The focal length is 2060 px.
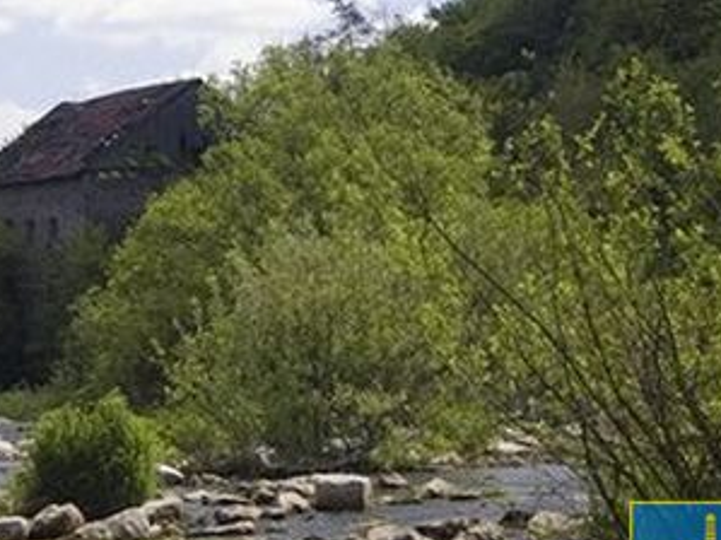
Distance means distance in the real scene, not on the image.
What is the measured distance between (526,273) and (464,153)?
2950cm

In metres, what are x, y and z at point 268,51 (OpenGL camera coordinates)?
(-2.38, 5.68, -53.49)

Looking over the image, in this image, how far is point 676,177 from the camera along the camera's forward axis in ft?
52.5

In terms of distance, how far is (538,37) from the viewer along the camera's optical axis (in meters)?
70.0

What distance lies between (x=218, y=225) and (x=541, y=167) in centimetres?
2794

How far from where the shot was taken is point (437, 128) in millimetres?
45902

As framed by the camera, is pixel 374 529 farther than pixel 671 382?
Yes

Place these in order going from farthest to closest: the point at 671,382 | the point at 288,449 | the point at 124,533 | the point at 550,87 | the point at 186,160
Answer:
the point at 186,160 → the point at 550,87 → the point at 288,449 → the point at 124,533 → the point at 671,382

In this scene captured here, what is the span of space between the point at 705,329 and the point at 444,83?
33.7 m

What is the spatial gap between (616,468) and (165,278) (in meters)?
29.2

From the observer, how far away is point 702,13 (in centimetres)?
449

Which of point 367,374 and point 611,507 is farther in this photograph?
point 367,374

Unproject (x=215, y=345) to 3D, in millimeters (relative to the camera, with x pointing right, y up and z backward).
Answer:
(-2285, -1201, -32569)

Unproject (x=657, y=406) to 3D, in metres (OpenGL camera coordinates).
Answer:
(2.06, -0.95, -14.58)

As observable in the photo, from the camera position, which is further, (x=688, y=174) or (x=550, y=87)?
(x=550, y=87)

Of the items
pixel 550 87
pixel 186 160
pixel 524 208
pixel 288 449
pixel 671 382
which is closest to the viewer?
pixel 671 382

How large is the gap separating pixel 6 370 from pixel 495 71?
63.9 feet

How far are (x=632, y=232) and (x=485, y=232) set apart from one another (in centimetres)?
480

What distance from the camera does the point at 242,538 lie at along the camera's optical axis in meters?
21.7

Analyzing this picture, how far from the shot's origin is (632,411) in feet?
48.4

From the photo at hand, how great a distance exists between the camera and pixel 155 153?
70.9 m

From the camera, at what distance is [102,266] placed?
58090 millimetres

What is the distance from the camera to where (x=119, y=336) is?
43115 mm
